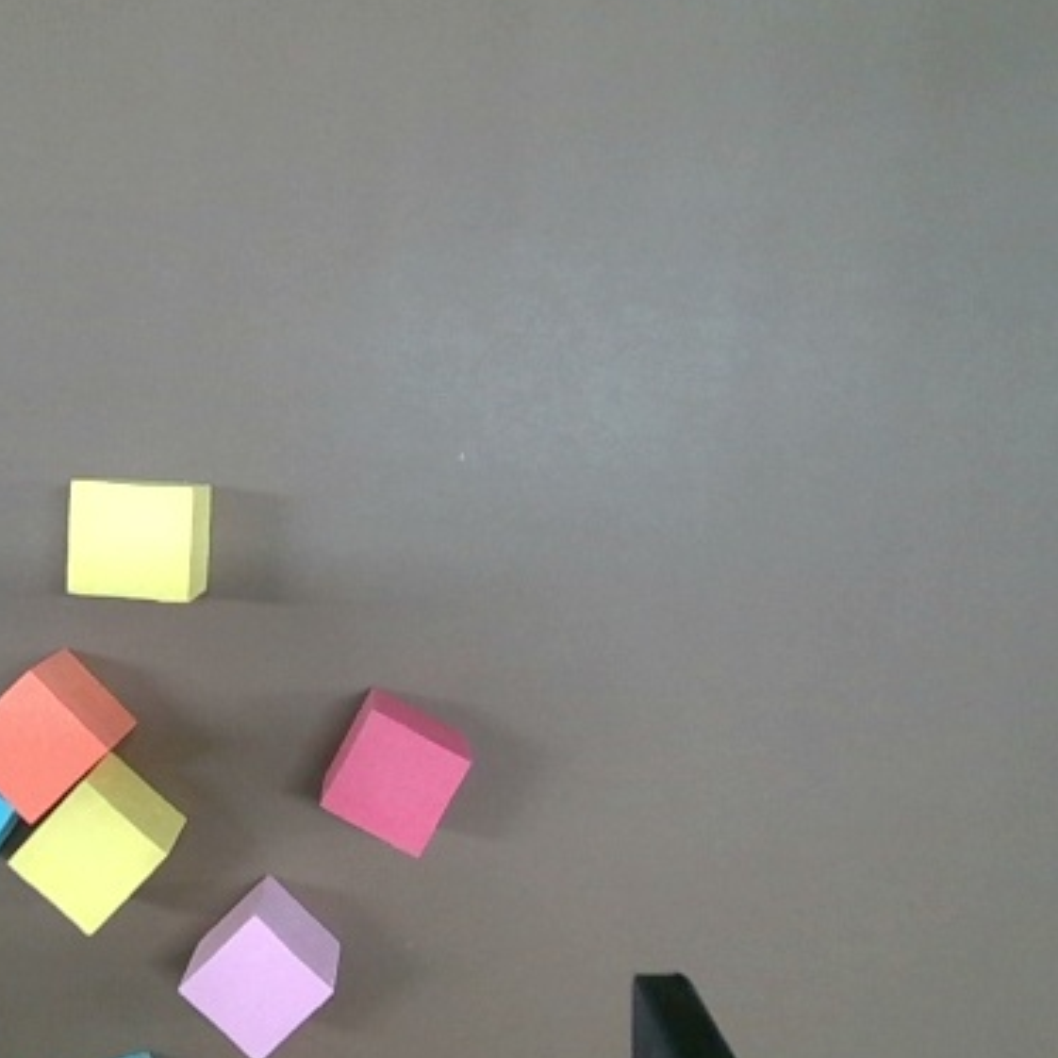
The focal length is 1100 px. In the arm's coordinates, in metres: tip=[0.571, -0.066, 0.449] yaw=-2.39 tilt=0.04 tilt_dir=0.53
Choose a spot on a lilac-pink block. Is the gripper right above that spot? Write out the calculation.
Lilac-pink block: at (261, 968)
Going straight down, the gripper lands at: (391, 612)
Error right in the picture ≈ -0.069 m
Error up in the picture ≈ -0.179 m
Picture right, in the arm's axes = (cos(yaw), sin(yaw)) = (cos(-2.39), sin(-2.39)) = (-0.731, -0.683)
Picture up, in the arm's axes = (-sin(yaw), cos(yaw)) = (0.683, -0.731)
Move = error right * picture right + error up * picture up = -0.069 * (-0.731, -0.683) + (-0.179) * (0.683, -0.731) = (-0.072, 0.178) m
Target = tip + move = (0.571, -0.066) + (-0.072, 0.178) = (0.499, 0.112) m
Length of the move = sqrt((-0.072)^2 + 0.178^2) = 0.192 m
Lined up (within 0.02 m)? 0.192 >= 0.02, so no
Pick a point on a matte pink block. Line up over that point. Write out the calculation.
Matte pink block: at (400, 765)
Going straight down, the gripper lands at: (391, 612)
Error right in the picture ≈ 0.006 m
Error up in the picture ≈ -0.071 m
Picture right, in the arm's axes = (cos(yaw), sin(yaw)) = (cos(-2.39), sin(-2.39)) = (-0.731, -0.683)
Picture up, in the arm's axes = (-sin(yaw), cos(yaw)) = (0.683, -0.731)
Move = error right * picture right + error up * picture up = 0.006 * (-0.731, -0.683) + (-0.071) * (0.683, -0.731) = (-0.053, 0.048) m
Target = tip + move = (0.571, -0.066) + (-0.053, 0.048) = (0.518, -0.018) m
Length of the move = sqrt((-0.053)^2 + 0.048^2) = 0.072 m
Lined up before the move (within 0.02 m)? 0.072 >= 0.02, so no
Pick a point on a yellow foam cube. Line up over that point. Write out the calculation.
Yellow foam cube: at (137, 544)
Going straight down, the gripper lands at: (391, 612)
Error right in the picture ≈ -0.126 m
Error up in the picture ≈ 0.044 m
Picture right, in the arm's axes = (cos(yaw), sin(yaw)) = (cos(-2.39), sin(-2.39)) = (-0.731, -0.683)
Picture up, in the arm's axes = (-sin(yaw), cos(yaw)) = (0.683, -0.731)
Move = error right * picture right + error up * picture up = -0.126 * (-0.731, -0.683) + 0.044 * (0.683, -0.731) = (0.122, 0.054) m
Target = tip + move = (0.571, -0.066) + (0.122, 0.054) = (0.693, -0.012) m
Length of the move = sqrt(0.122^2 + 0.054^2) = 0.133 m
Lined up before the move (within 0.02 m)? 0.133 >= 0.02, so no
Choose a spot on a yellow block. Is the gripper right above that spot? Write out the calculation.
Yellow block: at (111, 830)
Going straight down, the gripper lands at: (391, 612)
Error right in the picture ≈ -0.146 m
Error up in the picture ≈ -0.105 m
Picture right, in the arm's axes = (cos(yaw), sin(yaw)) = (cos(-2.39), sin(-2.39)) = (-0.731, -0.683)
Picture up, in the arm's axes = (-sin(yaw), cos(yaw)) = (0.683, -0.731)
Move = error right * picture right + error up * picture up = -0.146 * (-0.731, -0.683) + (-0.105) * (0.683, -0.731) = (0.035, 0.176) m
Target = tip + move = (0.571, -0.066) + (0.035, 0.176) = (0.606, 0.110) m
Length of the move = sqrt(0.035^2 + 0.176^2) = 0.179 m
Lined up (within 0.02 m)? 0.179 >= 0.02, so no
